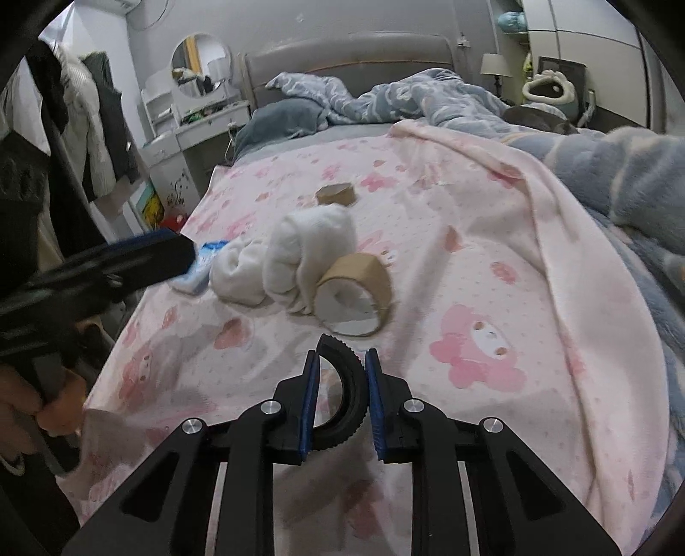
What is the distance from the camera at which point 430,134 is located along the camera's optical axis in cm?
32.1

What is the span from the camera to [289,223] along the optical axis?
15.0 cm

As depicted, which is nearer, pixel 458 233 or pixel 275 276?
pixel 275 276

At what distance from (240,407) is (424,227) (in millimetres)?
205

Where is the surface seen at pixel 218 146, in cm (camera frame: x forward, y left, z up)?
(141.7, 81.7, 93.5)

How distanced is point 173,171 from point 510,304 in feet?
5.972

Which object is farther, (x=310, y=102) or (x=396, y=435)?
(x=310, y=102)

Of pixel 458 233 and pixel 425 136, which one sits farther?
pixel 425 136

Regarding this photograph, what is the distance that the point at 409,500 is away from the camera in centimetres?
8.3

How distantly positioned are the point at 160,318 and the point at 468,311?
0.871ft

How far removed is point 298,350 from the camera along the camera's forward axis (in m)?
0.161

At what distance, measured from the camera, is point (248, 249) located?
187 mm

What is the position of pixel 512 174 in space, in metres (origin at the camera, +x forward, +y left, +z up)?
(0.177, -0.148, 0.099)

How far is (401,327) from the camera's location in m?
0.158

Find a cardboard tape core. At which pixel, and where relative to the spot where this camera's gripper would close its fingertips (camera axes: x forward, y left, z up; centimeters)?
(357,299), offset (0.8, -0.7, 3.1)

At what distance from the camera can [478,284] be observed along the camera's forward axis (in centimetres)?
17.4

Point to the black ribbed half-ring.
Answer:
(348, 395)

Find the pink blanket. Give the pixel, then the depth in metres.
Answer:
(492, 265), 0.184 metres

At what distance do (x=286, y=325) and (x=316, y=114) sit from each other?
0.988 m

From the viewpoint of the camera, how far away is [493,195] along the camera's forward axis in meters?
0.205
